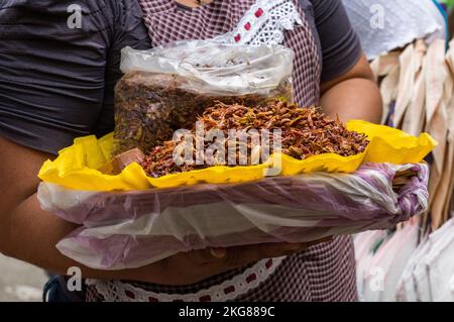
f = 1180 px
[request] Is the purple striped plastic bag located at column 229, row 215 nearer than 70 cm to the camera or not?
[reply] no
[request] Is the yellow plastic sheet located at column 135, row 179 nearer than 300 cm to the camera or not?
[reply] yes
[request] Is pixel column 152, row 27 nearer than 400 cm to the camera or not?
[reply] yes
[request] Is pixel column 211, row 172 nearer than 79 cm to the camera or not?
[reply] no
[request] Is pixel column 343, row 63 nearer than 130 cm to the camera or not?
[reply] no
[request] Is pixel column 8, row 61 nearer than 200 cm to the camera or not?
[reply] yes
